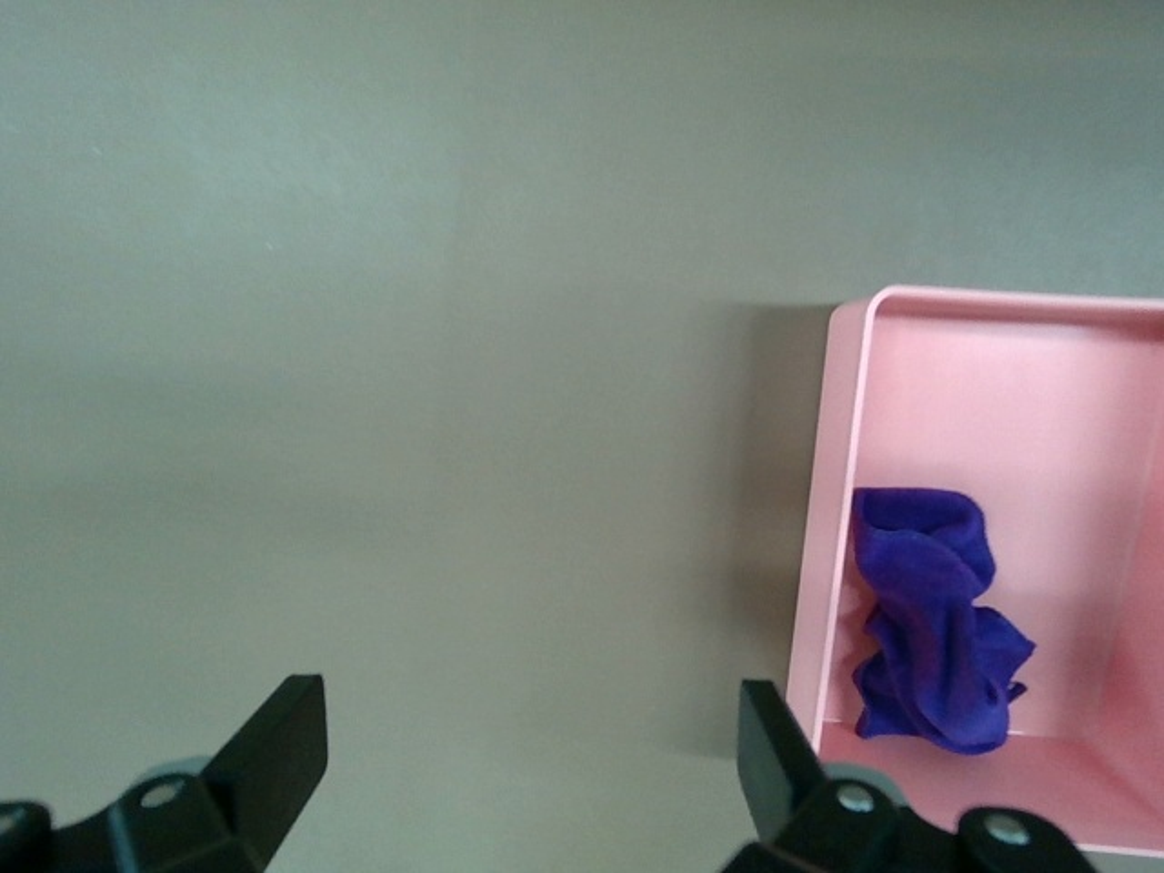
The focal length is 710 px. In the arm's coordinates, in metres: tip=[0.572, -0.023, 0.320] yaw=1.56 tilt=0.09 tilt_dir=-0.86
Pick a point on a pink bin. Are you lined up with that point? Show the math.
Pink bin: at (1021, 401)
Going straight down, the gripper lands at: (596, 445)
Error right in the picture ≈ 0.281 m
Error up in the picture ≈ 0.030 m
Picture right, in the arm's axes = (cos(yaw), sin(yaw)) = (cos(1.56), sin(1.56)) = (0.011, 1.000)
Picture up, in the arm's axes = (-sin(yaw), cos(yaw)) = (-1.000, 0.011)
Move = error right × picture right + error up × picture up = 0.281 × (0.011, 1.000) + 0.030 × (-1.000, 0.011) = (-0.027, 0.281) m
Goal = tip + move = (0.572, -0.023) + (-0.027, 0.281) = (0.545, 0.258) m
Length of the move = √((-0.027)² + 0.281²) = 0.282 m
Lined up (within 0.02 m)? 0.282 ≥ 0.02, so no
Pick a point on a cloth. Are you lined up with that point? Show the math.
Cloth: at (939, 682)
Going straight down, the gripper lands at: (596, 445)
Error right in the picture ≈ 0.216 m
Error up in the picture ≈ -0.140 m
Picture right, in the arm's axes = (cos(yaw), sin(yaw)) = (cos(1.56), sin(1.56)) = (0.011, 1.000)
Picture up, in the arm's axes = (-sin(yaw), cos(yaw)) = (-1.000, 0.011)
Move = error right × picture right + error up × picture up = 0.216 × (0.011, 1.000) + (-0.140) × (-1.000, 0.011) = (0.142, 0.214) m
Goal = tip + move = (0.572, -0.023) + (0.142, 0.214) = (0.714, 0.191) m
Length of the move = √(0.142² + 0.214²) = 0.257 m
Lined up (within 0.02 m)? 0.257 ≥ 0.02, so no
